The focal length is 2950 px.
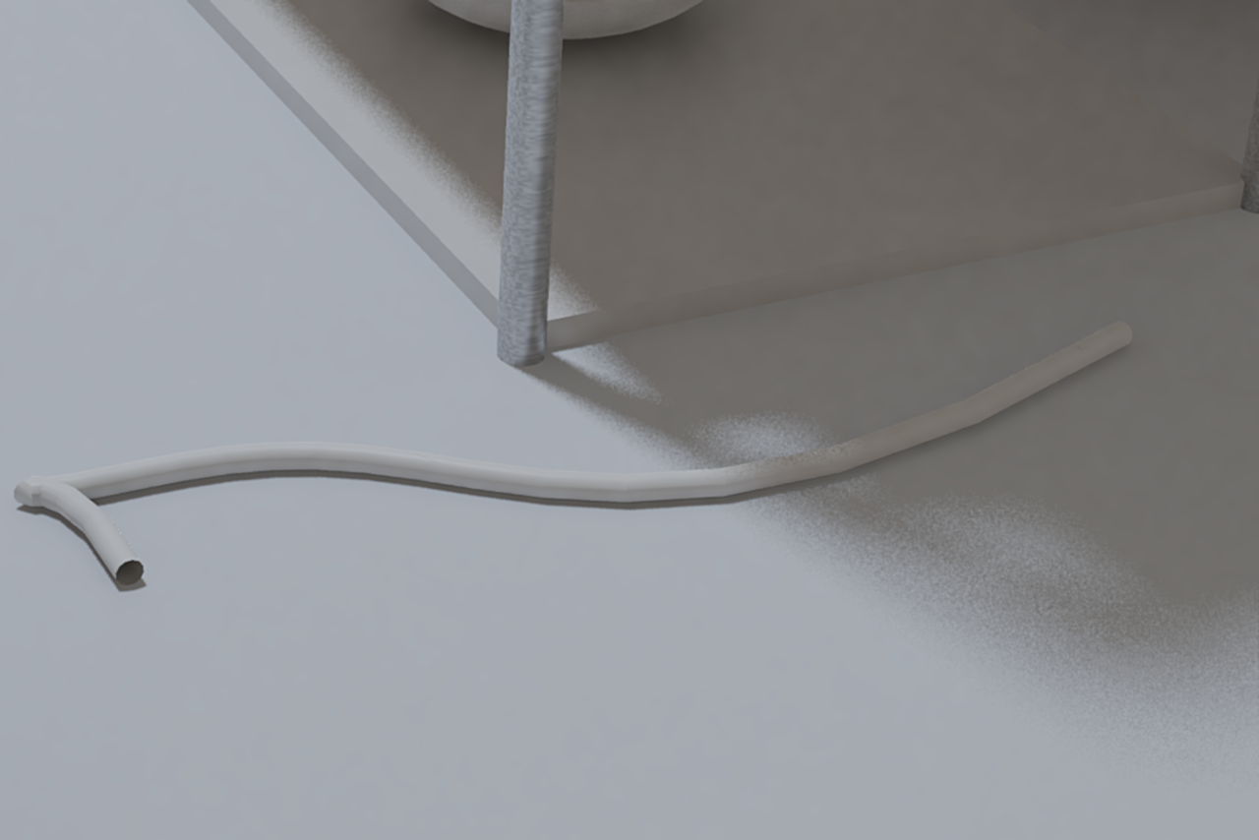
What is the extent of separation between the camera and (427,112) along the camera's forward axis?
31.84 inches

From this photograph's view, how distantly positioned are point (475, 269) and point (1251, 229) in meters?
0.216

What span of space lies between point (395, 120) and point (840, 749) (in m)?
0.283

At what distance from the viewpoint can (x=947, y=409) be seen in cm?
69.0

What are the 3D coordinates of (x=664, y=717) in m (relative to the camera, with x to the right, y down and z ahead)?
(0.007, 0.060, 0.591)

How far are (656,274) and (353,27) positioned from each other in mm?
167

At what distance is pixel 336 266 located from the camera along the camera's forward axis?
746mm

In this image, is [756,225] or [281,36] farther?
[281,36]

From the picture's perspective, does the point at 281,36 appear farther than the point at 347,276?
Yes

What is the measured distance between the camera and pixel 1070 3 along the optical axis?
36.41 inches

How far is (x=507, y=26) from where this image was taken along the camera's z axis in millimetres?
836

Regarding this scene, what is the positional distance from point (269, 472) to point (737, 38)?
0.264m

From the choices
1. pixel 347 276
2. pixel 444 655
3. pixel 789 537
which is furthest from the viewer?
pixel 347 276

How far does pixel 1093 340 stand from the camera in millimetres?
724

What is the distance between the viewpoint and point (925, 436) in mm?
685

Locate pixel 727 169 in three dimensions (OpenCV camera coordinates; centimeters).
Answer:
(2.6, -6.7, 79.0)

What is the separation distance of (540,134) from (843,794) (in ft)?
0.603

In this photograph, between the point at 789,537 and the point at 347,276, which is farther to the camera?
the point at 347,276

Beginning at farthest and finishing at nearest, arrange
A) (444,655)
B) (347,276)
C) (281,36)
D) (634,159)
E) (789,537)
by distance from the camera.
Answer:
(281,36) → (634,159) → (347,276) → (789,537) → (444,655)

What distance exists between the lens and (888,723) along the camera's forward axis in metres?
0.594

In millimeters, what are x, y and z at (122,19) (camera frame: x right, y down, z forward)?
(-150, -118, 870)

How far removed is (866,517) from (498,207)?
0.155m

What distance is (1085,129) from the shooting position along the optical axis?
82.6cm
